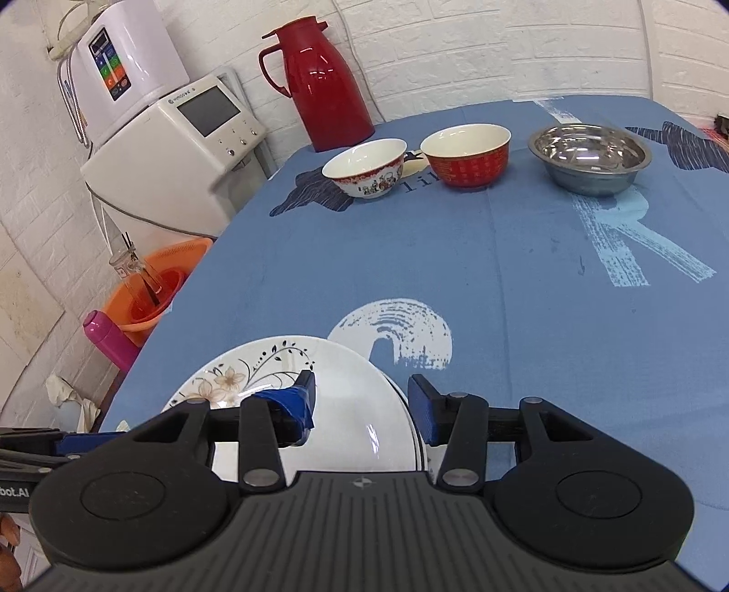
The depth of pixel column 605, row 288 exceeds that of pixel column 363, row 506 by 16.5 cm.
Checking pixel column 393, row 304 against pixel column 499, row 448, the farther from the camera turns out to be pixel column 393, row 304.
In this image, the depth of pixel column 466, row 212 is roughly 34.0 cm.
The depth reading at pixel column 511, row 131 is 46.4 cm.
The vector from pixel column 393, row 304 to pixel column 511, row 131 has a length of 39.1 cm.
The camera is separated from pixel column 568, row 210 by 28.8 cm.
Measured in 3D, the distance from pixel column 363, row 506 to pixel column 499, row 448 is 13.6 cm.
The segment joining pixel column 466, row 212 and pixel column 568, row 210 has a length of 11.0 cm.
